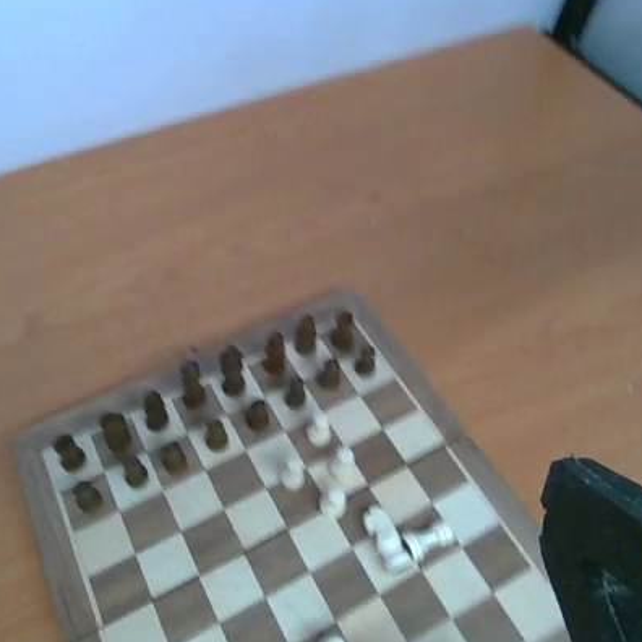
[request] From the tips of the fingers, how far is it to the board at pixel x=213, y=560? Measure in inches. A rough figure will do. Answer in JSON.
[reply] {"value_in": 13}
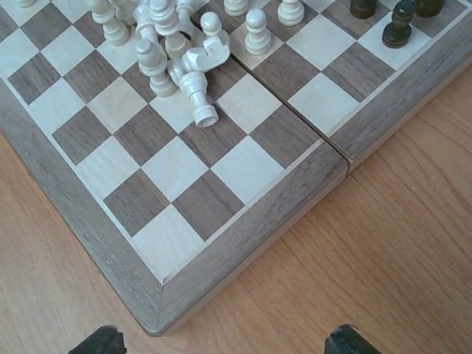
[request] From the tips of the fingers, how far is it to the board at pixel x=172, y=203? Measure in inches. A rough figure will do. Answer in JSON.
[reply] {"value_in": 6}
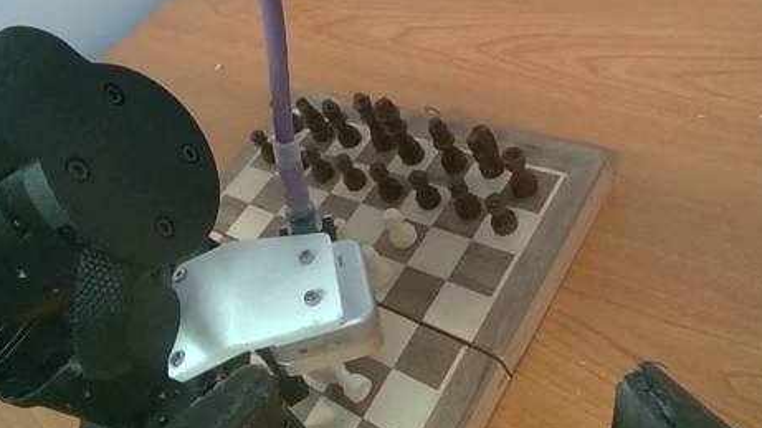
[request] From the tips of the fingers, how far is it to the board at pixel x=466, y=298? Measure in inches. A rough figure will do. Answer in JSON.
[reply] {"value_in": 11}
